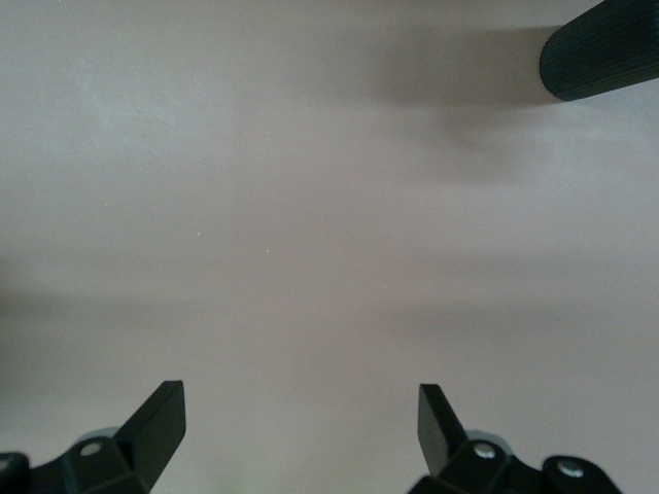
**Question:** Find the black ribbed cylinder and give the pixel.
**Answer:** column 601, row 51

